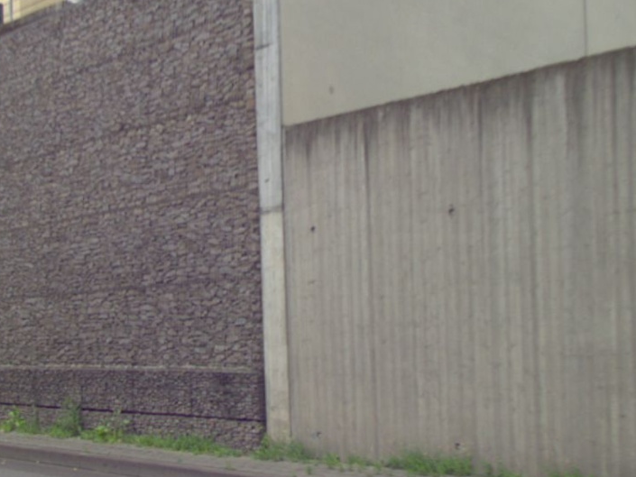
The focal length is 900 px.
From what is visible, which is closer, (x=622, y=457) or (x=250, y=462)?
(x=622, y=457)

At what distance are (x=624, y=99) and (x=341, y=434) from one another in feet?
12.0

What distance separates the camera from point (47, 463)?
9712 mm

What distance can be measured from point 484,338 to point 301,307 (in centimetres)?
192

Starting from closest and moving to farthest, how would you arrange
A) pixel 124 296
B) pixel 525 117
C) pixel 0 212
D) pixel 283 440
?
pixel 525 117 → pixel 283 440 → pixel 124 296 → pixel 0 212

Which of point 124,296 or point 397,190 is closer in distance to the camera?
point 397,190

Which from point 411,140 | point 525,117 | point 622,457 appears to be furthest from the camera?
point 411,140

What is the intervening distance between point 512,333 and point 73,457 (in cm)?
487

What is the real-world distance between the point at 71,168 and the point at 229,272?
3.41 m

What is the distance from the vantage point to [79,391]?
10.9m

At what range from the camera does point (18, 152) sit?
12911mm

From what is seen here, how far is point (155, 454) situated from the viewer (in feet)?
30.8

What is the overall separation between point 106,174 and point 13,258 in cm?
231

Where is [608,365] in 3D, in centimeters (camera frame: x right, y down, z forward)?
(214, 94, 706)

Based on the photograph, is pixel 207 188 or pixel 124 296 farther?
pixel 124 296

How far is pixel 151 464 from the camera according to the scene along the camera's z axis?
28.8ft

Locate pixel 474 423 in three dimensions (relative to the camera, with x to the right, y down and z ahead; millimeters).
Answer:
(1289, 1514, 7686)

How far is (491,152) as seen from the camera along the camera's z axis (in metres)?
7.74

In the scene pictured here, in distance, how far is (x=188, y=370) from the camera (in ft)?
32.5

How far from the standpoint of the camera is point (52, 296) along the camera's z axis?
1186 centimetres

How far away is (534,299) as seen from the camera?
749cm

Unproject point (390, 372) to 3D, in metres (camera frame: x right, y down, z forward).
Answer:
(0.63, 1.18, 8.23)

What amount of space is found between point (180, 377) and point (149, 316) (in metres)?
1.10
